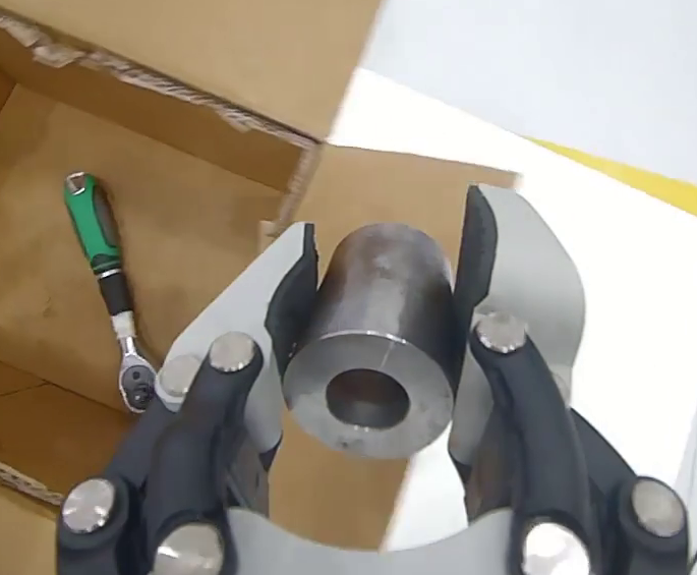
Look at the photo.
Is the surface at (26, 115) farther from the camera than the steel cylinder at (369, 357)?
yep
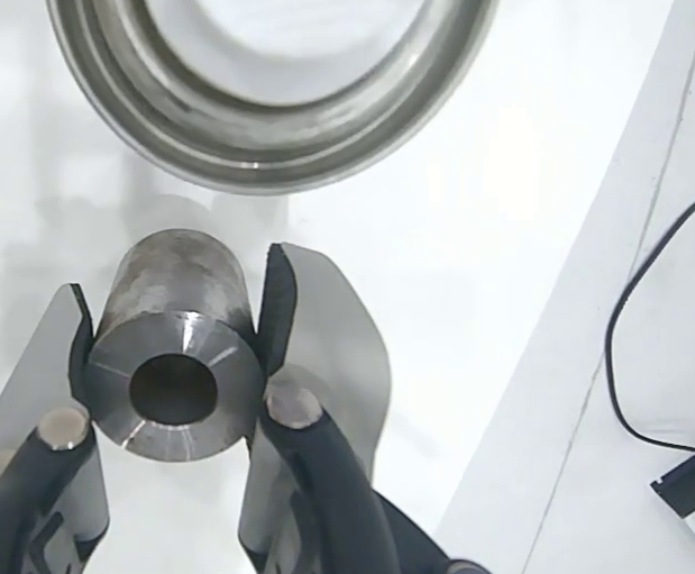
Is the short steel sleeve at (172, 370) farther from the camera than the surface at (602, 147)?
nope
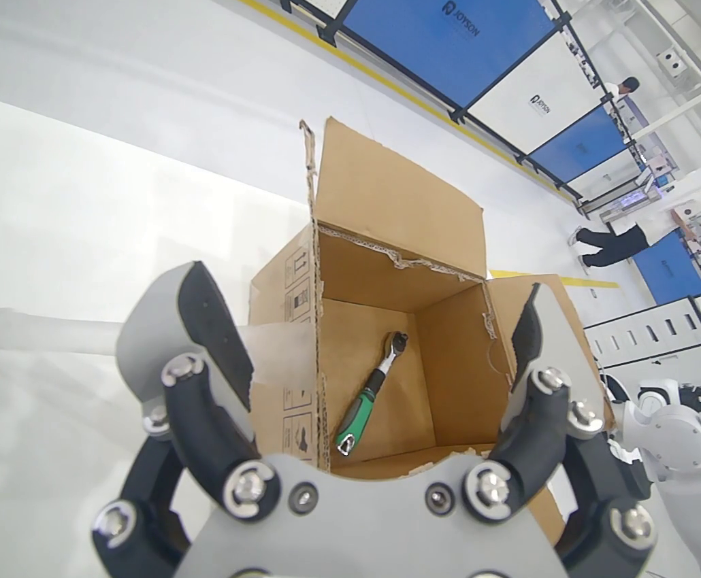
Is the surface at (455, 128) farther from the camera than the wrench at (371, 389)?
yep
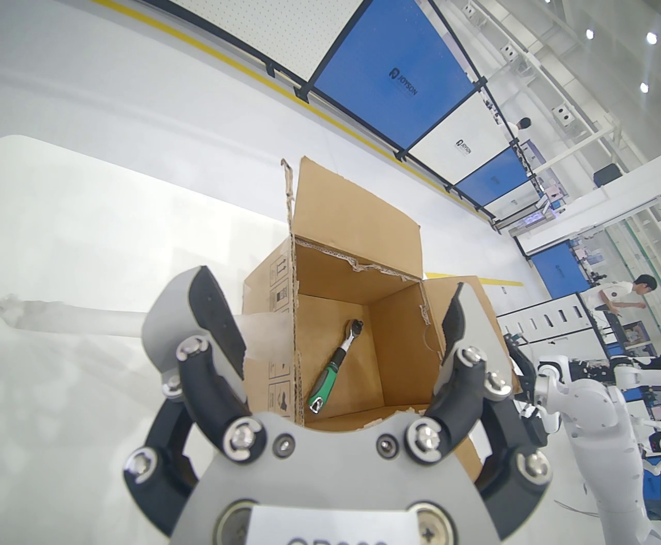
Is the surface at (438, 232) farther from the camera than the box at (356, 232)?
yep
